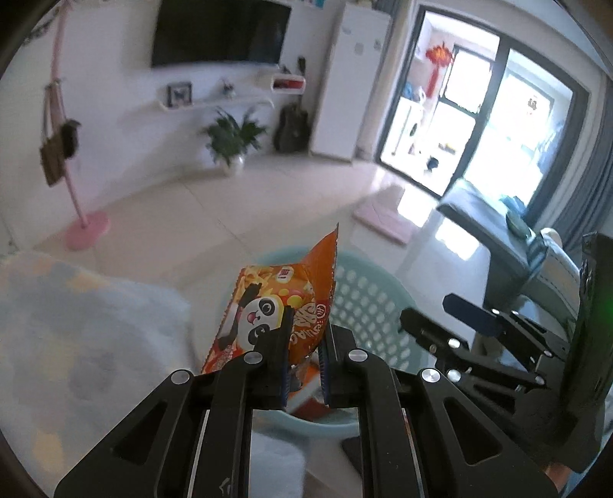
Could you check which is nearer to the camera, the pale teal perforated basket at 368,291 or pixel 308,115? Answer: The pale teal perforated basket at 368,291.
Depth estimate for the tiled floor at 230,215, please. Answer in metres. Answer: 1.387 m.
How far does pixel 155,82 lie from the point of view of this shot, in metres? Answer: 0.973 m.
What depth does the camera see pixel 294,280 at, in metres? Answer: 0.133 m.
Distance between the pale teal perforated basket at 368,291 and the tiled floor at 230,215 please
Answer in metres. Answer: 1.206 m.
